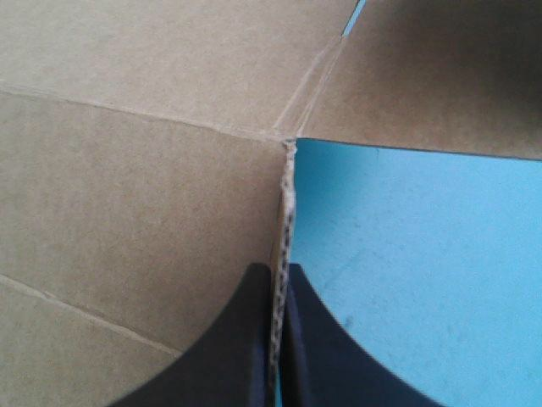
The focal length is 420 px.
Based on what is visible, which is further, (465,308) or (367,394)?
(465,308)

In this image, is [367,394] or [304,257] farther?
[304,257]

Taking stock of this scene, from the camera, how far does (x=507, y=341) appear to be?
0.343 m

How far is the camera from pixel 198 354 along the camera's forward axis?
0.074 meters

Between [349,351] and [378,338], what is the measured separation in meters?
0.282

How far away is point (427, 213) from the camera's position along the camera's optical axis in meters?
0.364

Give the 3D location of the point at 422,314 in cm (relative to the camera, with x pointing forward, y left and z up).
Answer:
(34.2, -12.4, -10.6)

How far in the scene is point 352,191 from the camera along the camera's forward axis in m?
0.363

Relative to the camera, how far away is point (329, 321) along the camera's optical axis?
0.086 metres

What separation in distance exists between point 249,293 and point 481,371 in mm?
318

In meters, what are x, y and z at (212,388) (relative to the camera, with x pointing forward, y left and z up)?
(0.063, 0.009, -0.031)

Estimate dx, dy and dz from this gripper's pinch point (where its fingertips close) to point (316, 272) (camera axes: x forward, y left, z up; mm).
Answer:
(220, -37, -41)

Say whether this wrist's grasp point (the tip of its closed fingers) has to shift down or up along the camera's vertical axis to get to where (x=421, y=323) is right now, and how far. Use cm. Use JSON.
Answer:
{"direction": "down", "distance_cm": 8.1}

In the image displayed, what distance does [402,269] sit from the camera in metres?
0.350

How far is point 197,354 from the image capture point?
74 millimetres

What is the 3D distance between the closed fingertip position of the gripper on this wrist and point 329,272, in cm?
23.0

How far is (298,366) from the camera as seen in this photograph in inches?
2.91

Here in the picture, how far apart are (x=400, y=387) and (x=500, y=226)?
1.150ft

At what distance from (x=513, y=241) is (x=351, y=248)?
14.2 centimetres

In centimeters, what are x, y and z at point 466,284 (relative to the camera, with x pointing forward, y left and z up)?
(35.1, -16.3, -8.4)

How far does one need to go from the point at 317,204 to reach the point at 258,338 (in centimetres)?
27.9

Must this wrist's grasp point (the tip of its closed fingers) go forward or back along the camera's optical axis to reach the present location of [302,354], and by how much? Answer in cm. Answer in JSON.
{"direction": "back", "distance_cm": 4.6}

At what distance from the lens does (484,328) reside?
34.4 centimetres

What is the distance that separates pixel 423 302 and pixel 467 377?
0.065m

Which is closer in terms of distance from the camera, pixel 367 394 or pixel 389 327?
pixel 367 394
